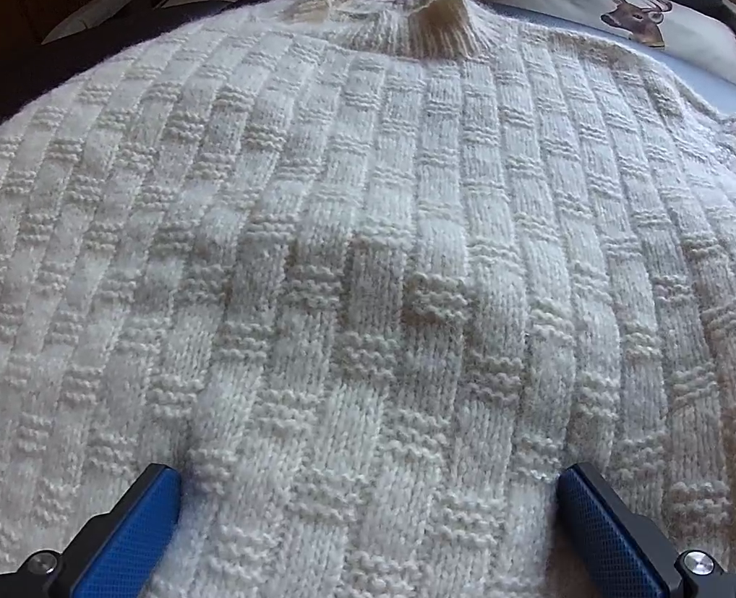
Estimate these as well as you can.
the spot at [233, 591] depth from viewpoint - 87 millimeters.
the spot at [410, 325] depth from viewpoint - 122 millimeters.
the spot at [628, 262] depth from viewpoint - 140 millimeters.
the spot at [81, 407] depth from viewpoint - 111 millimeters.
the spot at [426, 450] depth from viewpoint - 108 millimeters.
the spot at [633, 40] depth from viewpoint - 478 millimeters.
the spot at [303, 504] depth - 98 millimeters.
